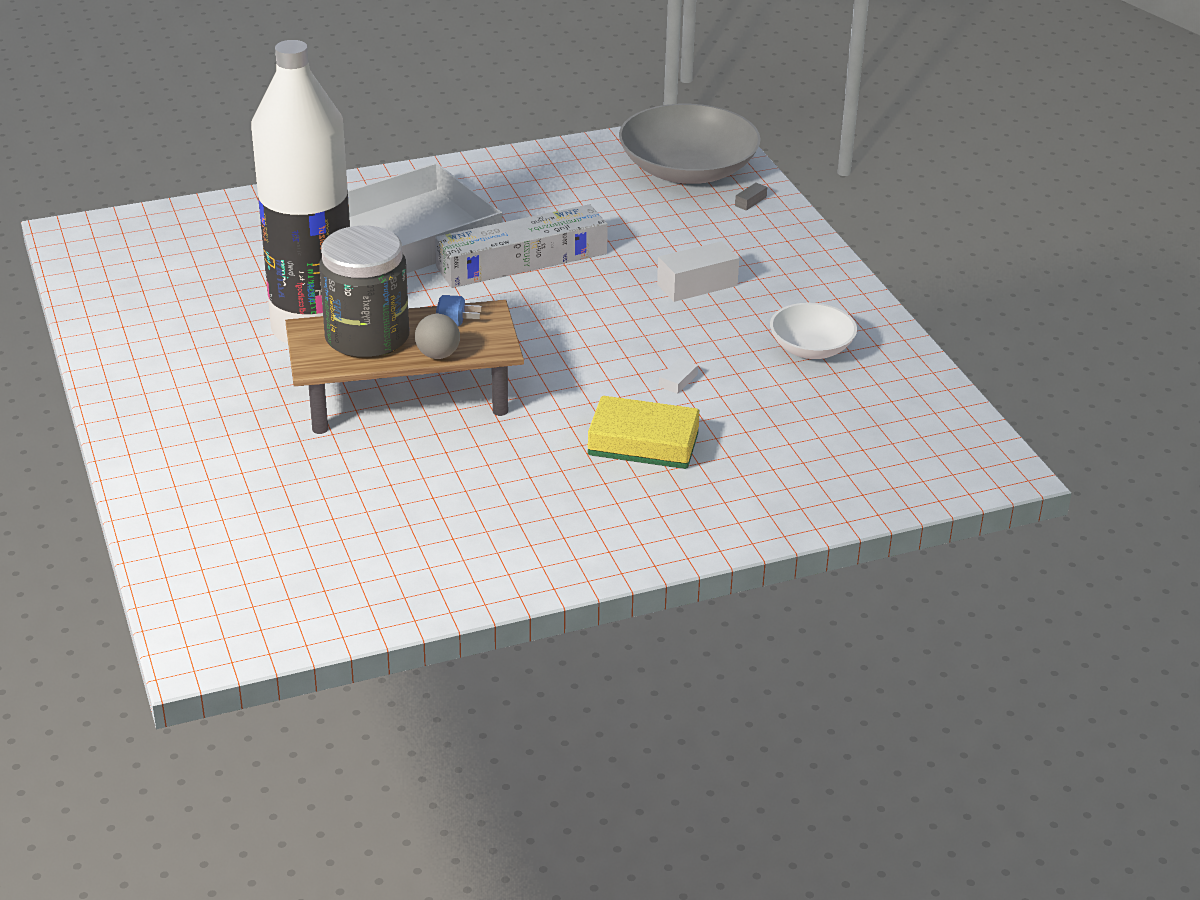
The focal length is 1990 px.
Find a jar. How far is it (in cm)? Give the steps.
Position in the image: (364, 291)
Edges: (359, 226), (369, 357)
Size in the image = sqrt((369 - 359)^2 + (357 - 226)^2) = 131 px
Real size ≈ 12.3 cm
Depth = focal length * real size / size in the image = 1990 * 12.3 / 131 = 186.8 cm
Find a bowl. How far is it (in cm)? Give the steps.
Position in the image: (689, 142)
Edges: (622, 144), (759, 144)
Size in the image = 759 - 622 = 137 px
Real size ≈ 16.0 cm
Depth = focal length * real size / size in the image = 1990 * 16.0 / 137 = 232.4 cm
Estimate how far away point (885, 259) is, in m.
3.976
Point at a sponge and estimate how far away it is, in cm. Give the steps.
Position in the image: (643, 432)
Edges: (591, 424), (695, 439)
Size in the image = sqrt((695 - 591)^2 + (439 - 424)^2) = 105 px
Real size ≈ 9.9 cm
Depth = focal length * real size / size in the image = 1990 * 9.9 / 105 = 187.6 cm
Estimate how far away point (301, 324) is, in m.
1.933
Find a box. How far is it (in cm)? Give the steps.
Position in the image: (521, 245)
Edges: (436, 263), (607, 226)
Size in the image = sqrt((607 - 436)^2 + (263 - 226)^2) = 175 px
Real size ≈ 19.1 cm
Depth = focal length * real size / size in the image = 1990 * 19.1 / 175 = 217.2 cm
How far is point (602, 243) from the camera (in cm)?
216.7
